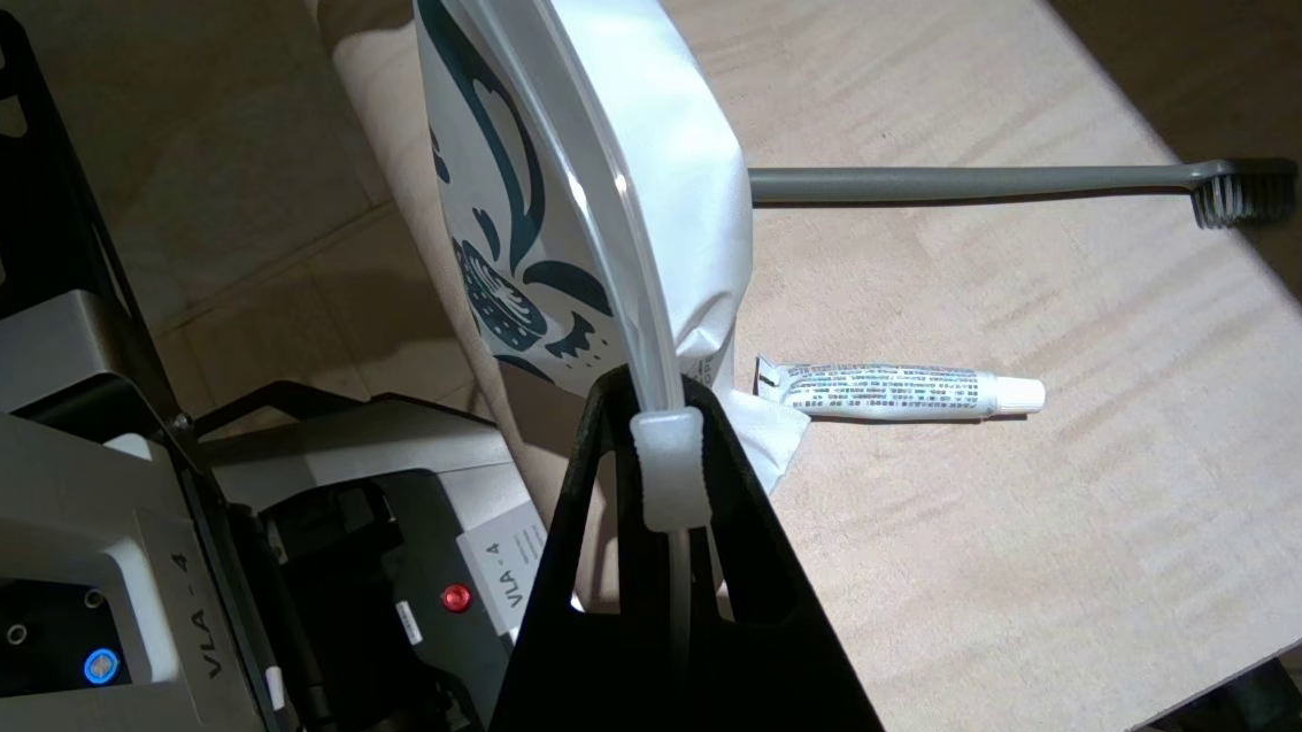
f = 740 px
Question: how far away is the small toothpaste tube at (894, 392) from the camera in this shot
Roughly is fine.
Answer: 0.20 meters

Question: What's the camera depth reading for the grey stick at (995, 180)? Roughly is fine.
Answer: 0.21 meters

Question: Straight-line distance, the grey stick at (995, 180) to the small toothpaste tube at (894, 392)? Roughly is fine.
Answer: 0.07 meters

